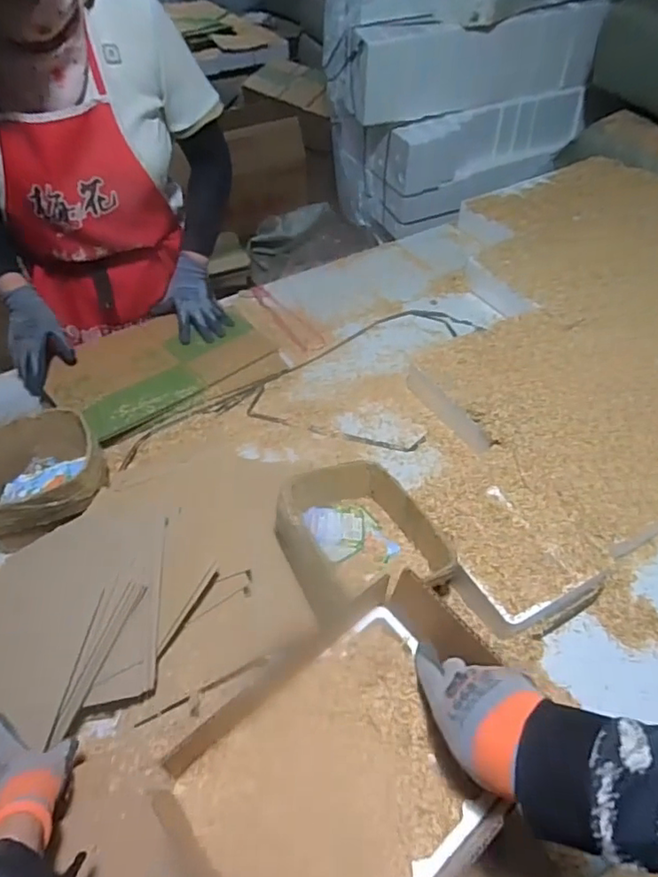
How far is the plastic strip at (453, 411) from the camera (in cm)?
98.8
